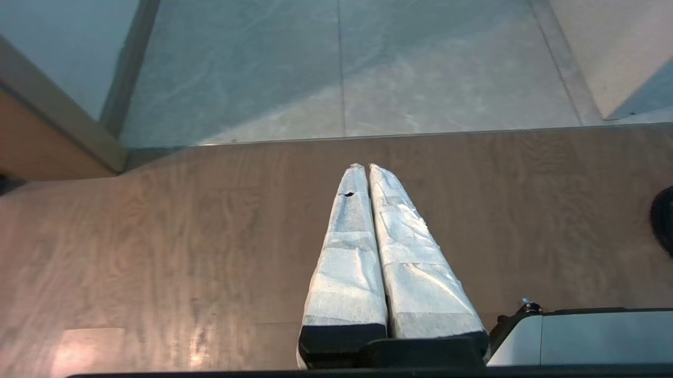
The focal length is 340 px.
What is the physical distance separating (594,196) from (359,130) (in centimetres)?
57.6

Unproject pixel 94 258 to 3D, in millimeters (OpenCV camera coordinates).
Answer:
(-544, 144, 768)

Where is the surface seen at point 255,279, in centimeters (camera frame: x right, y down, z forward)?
(-17.2, 18.1, 73.4)

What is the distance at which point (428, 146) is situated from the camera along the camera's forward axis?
0.864 m

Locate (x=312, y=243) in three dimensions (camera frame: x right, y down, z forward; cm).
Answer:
(-5.3, 10.8, 76.5)

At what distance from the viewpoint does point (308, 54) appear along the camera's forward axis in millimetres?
1021

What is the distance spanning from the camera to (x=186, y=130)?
0.913 meters

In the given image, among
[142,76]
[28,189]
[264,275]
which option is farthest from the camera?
[142,76]

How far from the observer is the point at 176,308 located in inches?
28.06

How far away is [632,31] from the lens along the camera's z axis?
775mm

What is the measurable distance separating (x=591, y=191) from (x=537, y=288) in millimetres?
285

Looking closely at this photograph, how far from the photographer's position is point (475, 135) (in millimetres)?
874

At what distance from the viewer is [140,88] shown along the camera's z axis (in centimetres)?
98.4

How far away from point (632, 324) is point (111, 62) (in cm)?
120.5

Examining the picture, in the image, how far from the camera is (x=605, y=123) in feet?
2.869

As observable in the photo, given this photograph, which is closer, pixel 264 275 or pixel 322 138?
pixel 264 275

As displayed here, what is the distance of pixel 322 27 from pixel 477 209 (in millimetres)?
730

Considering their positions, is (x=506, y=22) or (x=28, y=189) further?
(x=506, y=22)

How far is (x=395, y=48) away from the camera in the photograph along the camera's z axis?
1.022 m

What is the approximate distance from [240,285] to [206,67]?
665 millimetres

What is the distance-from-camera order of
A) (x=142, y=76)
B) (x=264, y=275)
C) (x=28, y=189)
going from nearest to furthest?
(x=264, y=275)
(x=28, y=189)
(x=142, y=76)

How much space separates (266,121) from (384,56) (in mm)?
401

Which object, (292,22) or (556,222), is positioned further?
(292,22)
